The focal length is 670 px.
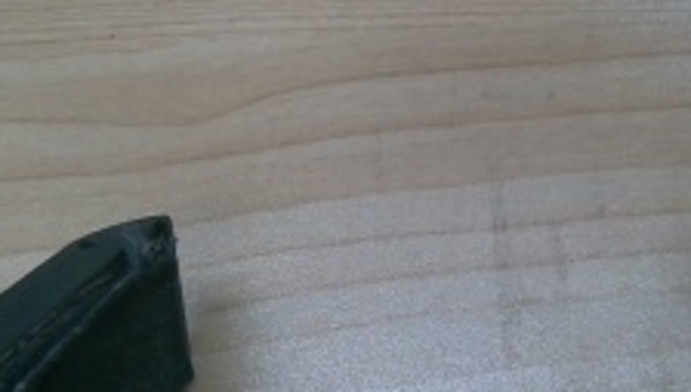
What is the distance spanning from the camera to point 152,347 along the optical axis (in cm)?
8.5

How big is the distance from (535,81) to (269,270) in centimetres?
5.9

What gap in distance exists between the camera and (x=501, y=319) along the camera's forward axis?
0.10 meters

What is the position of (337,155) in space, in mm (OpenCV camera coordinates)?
(-1, -7, 121)

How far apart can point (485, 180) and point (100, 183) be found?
68 millimetres

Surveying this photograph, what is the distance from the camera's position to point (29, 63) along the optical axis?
13.7 centimetres

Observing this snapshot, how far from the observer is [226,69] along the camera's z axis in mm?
132

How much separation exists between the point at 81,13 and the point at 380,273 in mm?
82

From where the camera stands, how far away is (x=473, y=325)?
0.346ft

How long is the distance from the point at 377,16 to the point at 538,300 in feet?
0.21

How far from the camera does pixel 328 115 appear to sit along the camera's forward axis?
0.410ft

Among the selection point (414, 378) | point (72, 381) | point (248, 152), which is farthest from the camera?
point (248, 152)

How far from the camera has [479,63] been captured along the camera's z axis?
12.6 centimetres

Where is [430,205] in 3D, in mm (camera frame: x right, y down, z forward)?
(15, 2, 115)

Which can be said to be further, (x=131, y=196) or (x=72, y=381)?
(x=131, y=196)

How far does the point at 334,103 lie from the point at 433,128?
0.02 meters

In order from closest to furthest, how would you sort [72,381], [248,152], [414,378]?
[72,381], [414,378], [248,152]

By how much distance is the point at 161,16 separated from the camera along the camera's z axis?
0.14 meters

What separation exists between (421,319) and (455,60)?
0.167ft

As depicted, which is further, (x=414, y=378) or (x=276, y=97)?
(x=276, y=97)

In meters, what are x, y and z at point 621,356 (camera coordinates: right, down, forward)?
(0.043, 0.025, 0.100)

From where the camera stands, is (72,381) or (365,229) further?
(365,229)

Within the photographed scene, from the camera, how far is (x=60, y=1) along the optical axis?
0.14 m
